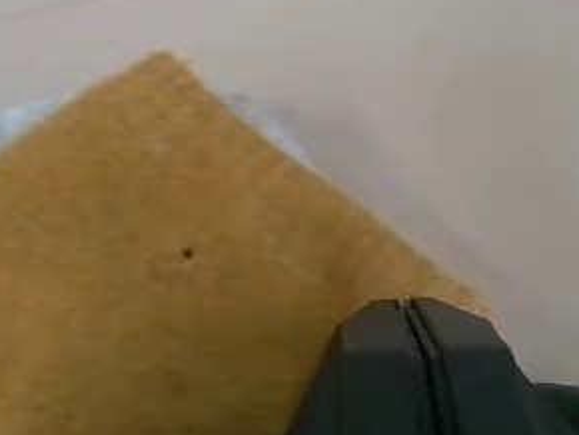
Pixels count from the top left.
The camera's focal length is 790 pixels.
(1) Measure the straight-line distance from the surface at 372,400 to the surface at 318,230. Roughly is fine.
Solution: Roughly 4 centimetres
(2) Distance from the surface at 162,200 to the surface at 510,374? Roughly is fine.
Solution: Roughly 6 centimetres
(3) How far apart, point to point, are the surface at 212,206 and the surface at 34,154? Roughly is fine.
Solution: Roughly 3 centimetres
(4) Determine whether the surface at 372,400 is positioned at a distance of less than 13 centimetres from the camera.
Solution: Yes
(5) Check whether the surface at 212,206 lies at a greater depth than the surface at 510,374.
Solution: Yes
(6) Tell me the distance from the camera to the surface at 34,154. Roughly is fine.
Solution: Roughly 13 centimetres
